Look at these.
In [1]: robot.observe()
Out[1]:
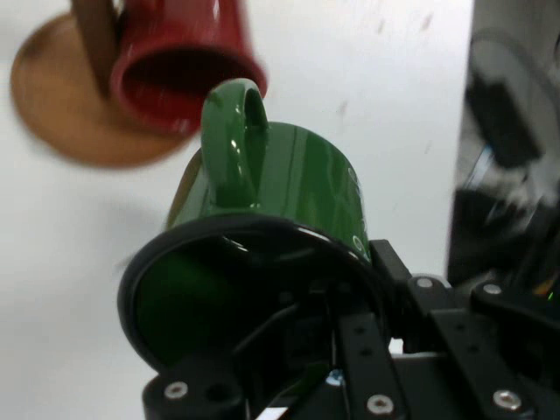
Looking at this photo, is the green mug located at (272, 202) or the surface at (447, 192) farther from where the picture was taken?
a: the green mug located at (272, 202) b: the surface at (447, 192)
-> b
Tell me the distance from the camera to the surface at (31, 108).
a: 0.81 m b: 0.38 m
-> b
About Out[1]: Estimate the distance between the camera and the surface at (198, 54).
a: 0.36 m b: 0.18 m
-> a
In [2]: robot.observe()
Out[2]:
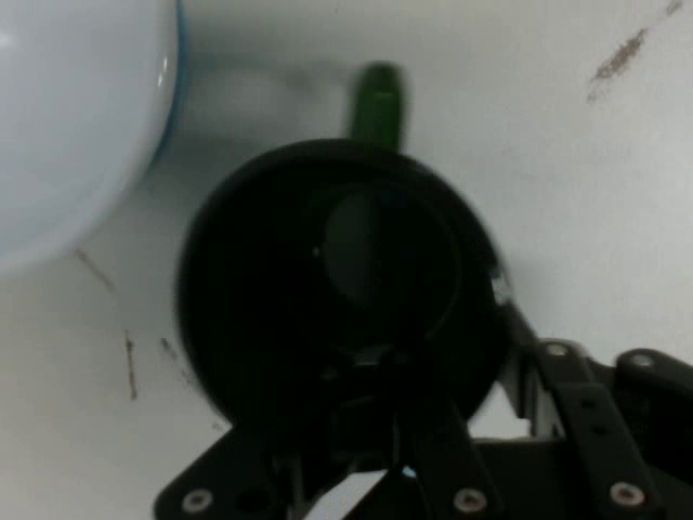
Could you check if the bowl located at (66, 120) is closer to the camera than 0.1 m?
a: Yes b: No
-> b
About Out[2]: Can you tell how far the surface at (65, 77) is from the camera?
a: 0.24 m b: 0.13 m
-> a
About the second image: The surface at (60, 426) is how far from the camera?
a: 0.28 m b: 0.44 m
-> a
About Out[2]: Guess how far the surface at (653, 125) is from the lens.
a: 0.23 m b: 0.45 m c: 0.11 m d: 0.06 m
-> a
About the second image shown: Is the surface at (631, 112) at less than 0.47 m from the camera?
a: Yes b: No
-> a
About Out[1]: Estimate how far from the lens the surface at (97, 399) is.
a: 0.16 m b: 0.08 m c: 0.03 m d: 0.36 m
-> d
